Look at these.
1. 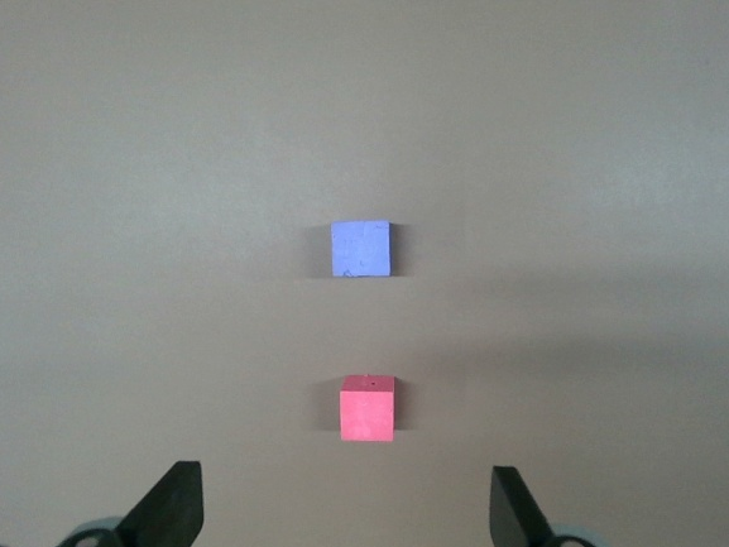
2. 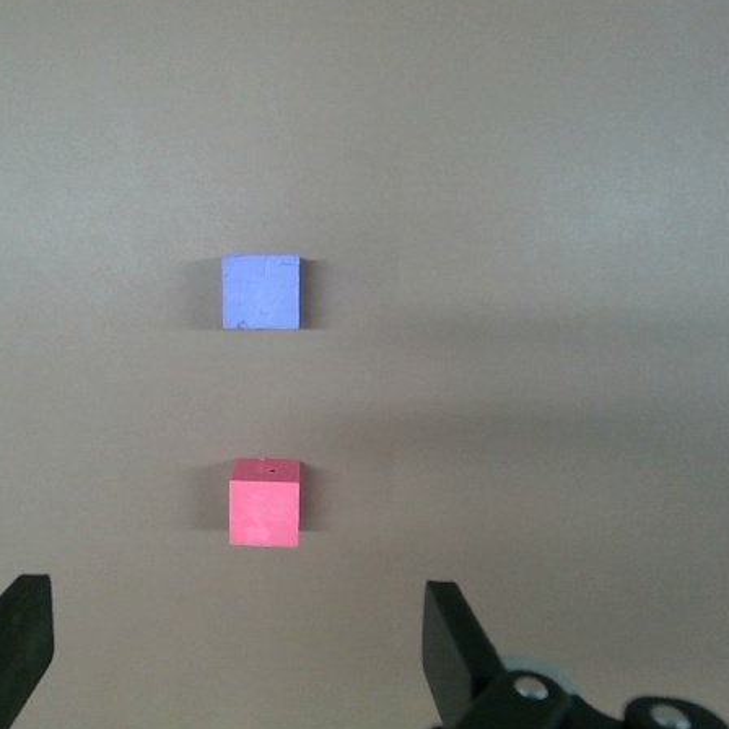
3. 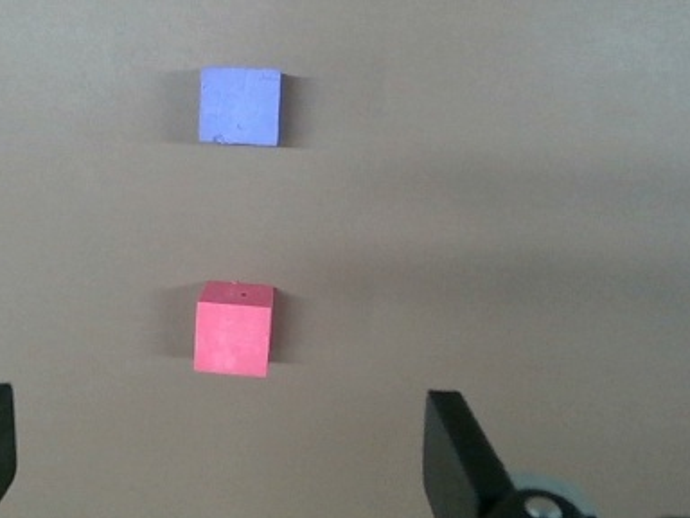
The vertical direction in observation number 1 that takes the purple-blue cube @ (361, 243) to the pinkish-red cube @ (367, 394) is down.
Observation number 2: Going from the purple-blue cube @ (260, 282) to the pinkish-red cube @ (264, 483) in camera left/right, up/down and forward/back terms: 0.00 meters to the right, 0.17 meters down and 0.03 meters forward.
